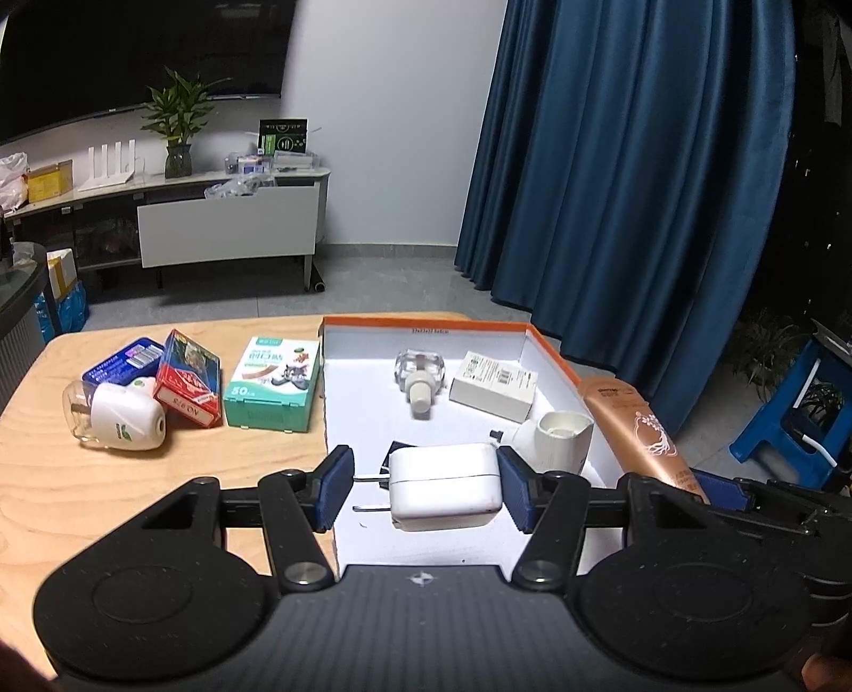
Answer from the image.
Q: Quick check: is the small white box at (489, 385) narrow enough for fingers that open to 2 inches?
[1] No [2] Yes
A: [1] No
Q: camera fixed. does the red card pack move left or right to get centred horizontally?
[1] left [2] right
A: [2] right
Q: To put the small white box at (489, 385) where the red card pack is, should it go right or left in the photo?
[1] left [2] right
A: [1] left
